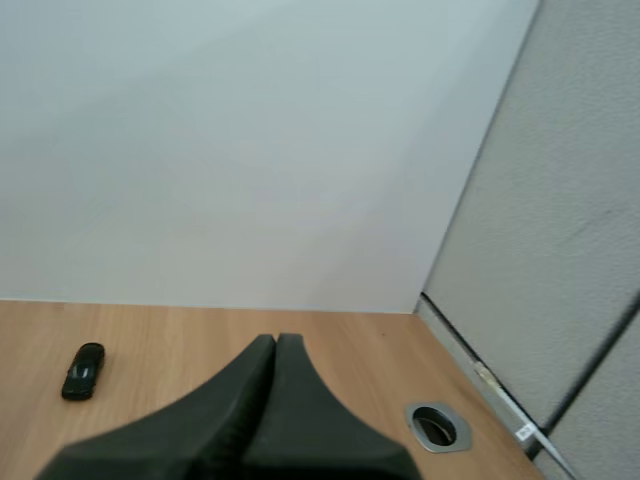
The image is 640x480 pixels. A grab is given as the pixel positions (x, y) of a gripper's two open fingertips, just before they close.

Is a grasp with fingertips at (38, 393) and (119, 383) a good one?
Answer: Yes

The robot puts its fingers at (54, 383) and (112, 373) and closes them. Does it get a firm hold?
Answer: Yes

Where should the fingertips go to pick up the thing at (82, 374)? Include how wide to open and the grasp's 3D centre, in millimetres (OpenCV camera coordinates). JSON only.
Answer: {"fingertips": [[59, 374], [111, 375]], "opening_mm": 49, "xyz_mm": [-250, 139, 405]}

